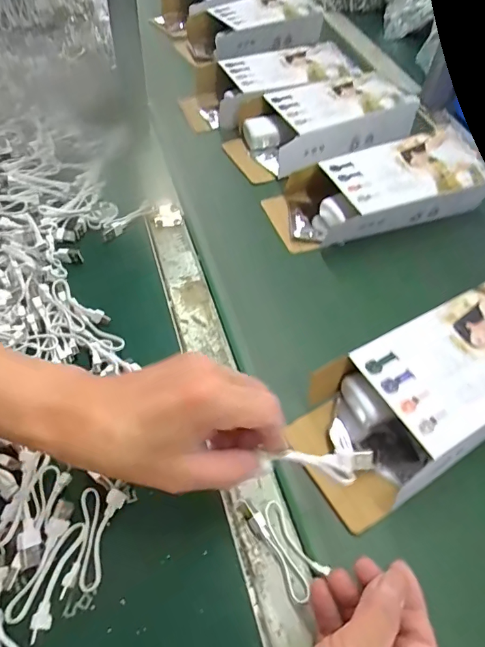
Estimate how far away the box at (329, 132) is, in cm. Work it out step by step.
Edge pixels: (246, 157), (418, 98)
Physical size: about 24.6 cm
Apparent size = sqrt((418 - 246)^2 + (157 - 98)^2) = 182 px
Focal length: about 440 px
Distance from the camera = focal length * physical size / apparent size = 440 * 24.6 / 182 = 59.5 cm
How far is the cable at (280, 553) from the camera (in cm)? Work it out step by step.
Edge pixels: (243, 499), (304, 605)
Physical size: about 8.5 cm
Apparent size = sqrt((304 - 243)^2 + (605 - 499)^2) = 122 px
Distance from the camera = focal length * physical size / apparent size = 440 * 8.5 / 122 = 30.7 cm
